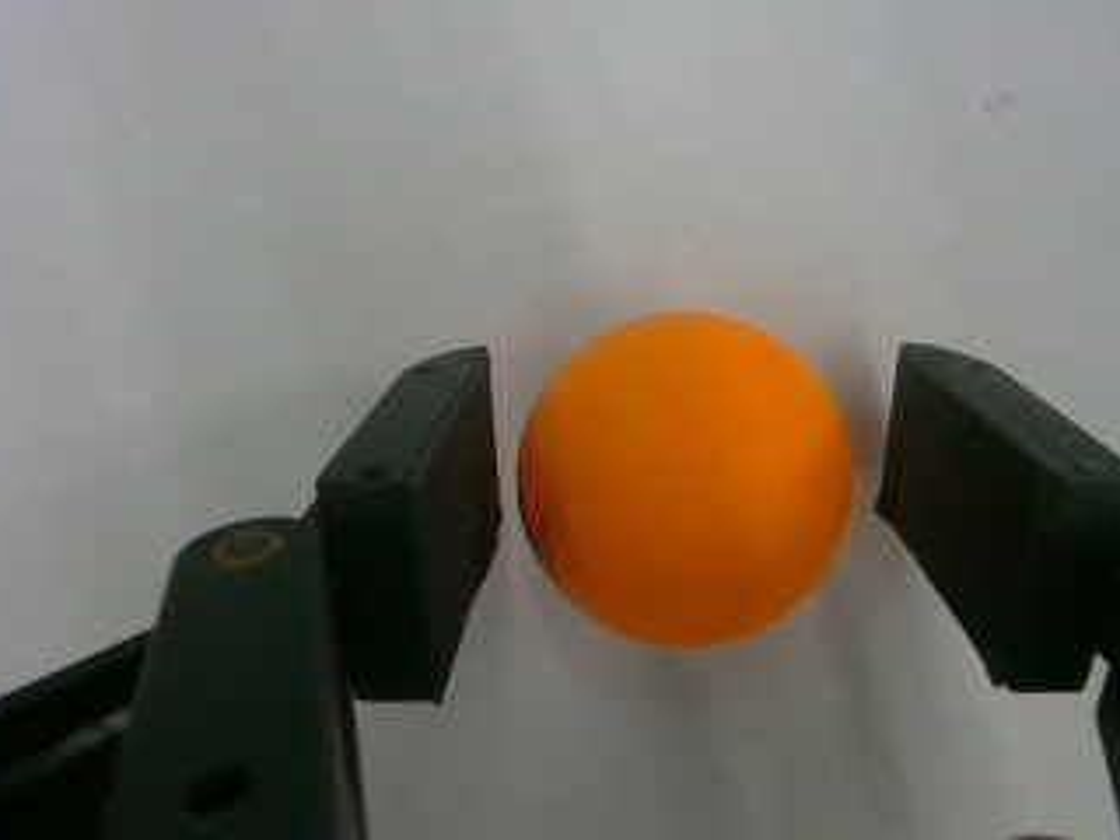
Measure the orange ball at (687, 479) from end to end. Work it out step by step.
True size ≈ 3.7 cm
Endpoints: (535, 404), (832, 552)
Size in pixels = √((832 - 535)² + (552 - 404)²) = 332 px
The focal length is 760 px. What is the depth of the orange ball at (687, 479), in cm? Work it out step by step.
Depth = focal length × true size / size in pixels = 760 × 3.7 / 332 = 8.5 cm
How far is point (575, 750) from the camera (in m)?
0.115
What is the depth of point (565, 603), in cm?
11.4
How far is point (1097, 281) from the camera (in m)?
0.113
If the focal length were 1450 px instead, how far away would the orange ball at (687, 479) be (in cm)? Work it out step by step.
Depth = focal length × true size / size in pixels = 1450 × 3.7 / 332 = 16.2 cm
